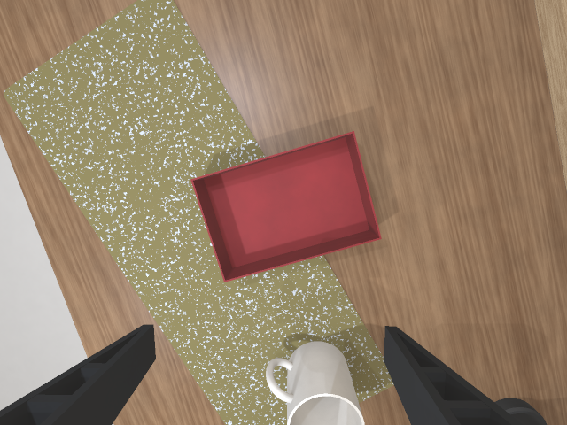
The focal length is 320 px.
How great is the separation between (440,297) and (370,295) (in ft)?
0.329

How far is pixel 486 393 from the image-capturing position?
0.484 metres

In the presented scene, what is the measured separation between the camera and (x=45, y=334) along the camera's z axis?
4.298ft

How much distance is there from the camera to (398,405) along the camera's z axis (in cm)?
48.9

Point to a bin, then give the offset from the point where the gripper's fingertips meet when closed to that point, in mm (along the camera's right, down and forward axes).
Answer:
(288, 207), offset (12, -55, 327)

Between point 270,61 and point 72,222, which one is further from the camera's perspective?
point 72,222

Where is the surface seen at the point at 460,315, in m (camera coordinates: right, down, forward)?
(0.256, 0.149, 0.468)

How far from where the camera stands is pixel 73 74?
0.428 m

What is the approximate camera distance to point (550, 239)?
450 mm

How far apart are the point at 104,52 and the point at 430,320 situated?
58.0 cm

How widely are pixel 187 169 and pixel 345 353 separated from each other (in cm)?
35.0

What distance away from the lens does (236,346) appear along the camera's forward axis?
18.81 inches

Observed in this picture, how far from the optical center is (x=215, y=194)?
0.444 metres

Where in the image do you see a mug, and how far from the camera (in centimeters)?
[314,380], 39.0 centimeters

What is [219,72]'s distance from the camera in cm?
42.7

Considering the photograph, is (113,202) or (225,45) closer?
(225,45)

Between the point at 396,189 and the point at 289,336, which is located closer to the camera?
the point at 396,189

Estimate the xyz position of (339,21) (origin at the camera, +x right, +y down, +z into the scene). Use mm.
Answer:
(72, -246, 416)

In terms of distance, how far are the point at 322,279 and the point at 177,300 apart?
21.2cm
